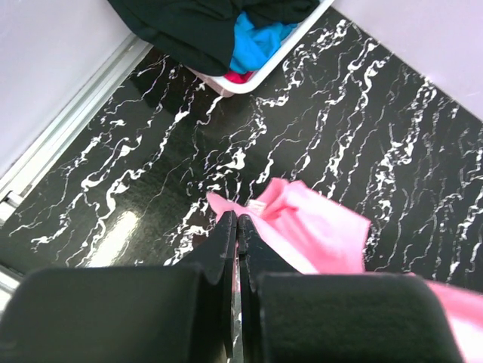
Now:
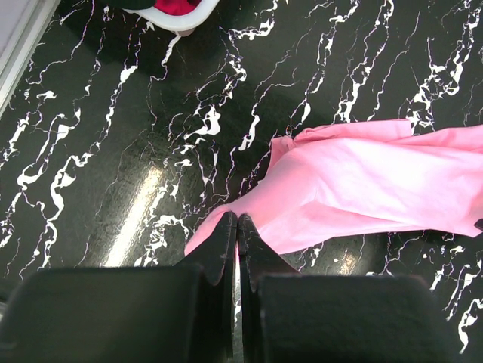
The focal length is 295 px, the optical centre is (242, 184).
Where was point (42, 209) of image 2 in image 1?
[97, 209]
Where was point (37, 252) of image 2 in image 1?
[85, 244]
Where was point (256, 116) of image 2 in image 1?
[271, 160]
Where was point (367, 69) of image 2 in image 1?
[350, 138]
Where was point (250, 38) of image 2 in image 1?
[271, 105]
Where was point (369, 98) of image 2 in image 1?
[350, 158]
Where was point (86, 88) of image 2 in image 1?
[148, 121]
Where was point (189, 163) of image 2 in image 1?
[218, 188]
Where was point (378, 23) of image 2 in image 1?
[357, 108]
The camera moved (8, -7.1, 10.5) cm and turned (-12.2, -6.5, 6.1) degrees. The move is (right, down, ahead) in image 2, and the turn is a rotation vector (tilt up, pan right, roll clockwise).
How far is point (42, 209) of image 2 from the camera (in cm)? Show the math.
Same point in image 1: (97, 209)
Lens distortion: small
Without the rotation = (97, 209) rotated by (12.2, 6.5, -6.1) degrees = (137, 159)
Parallax in x = 137 − 42 = 95 px
Pixels from centre = 137 − 242 = -105 px
Depth = (focal length × move right − pixels from centre × move ahead) / parallax = (295 × 8 − (-105) × 10.5) / 95 = (2360 − (-1102.5)) / 95 = 3462.5 / 95 = 36.4 cm
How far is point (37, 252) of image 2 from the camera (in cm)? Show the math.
Same point in image 1: (85, 244)
Lens distortion: small
Without the rotation = (85, 244) rotated by (12.2, 6.5, -6.1) degrees = (132, 192)
Parallax in x = 132 − 37 = 95 px
Pixels from centre = 132 − 242 = -110 px
Depth = (focal length × move right − pixels from centre × move ahead) / parallax = (295 × 8 − (-110) × 10.5) / 95 = (2360 − (-1155)) / 95 = 3515 / 95 = 37.0 cm
